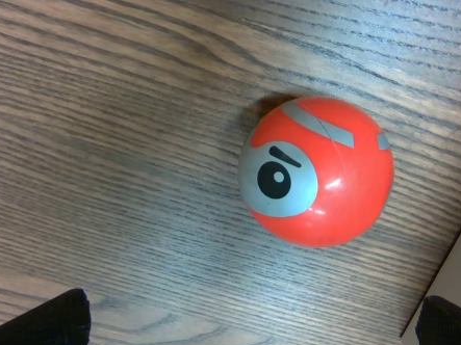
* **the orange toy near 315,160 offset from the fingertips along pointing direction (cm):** 3.0
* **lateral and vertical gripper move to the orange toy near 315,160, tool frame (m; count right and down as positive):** (0.020, -0.033)
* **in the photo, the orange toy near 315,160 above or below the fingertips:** above
